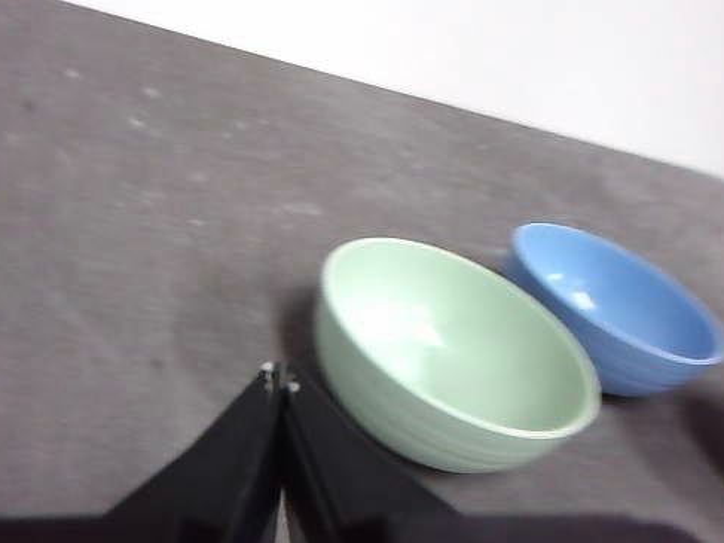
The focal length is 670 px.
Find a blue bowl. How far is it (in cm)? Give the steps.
Location: (620, 305)
Edges: (549, 224), (683, 383)
Size in pixels = √((683 - 549)² + (383 - 224)²) = 208 px
Physical size ≈ 13.7 cm
Depth = focal length · physical size / size in pixels = 670 · 13.7 / 208 = 44.1 cm
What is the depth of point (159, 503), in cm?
8.1
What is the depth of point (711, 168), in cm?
105.7
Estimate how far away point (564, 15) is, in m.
0.85
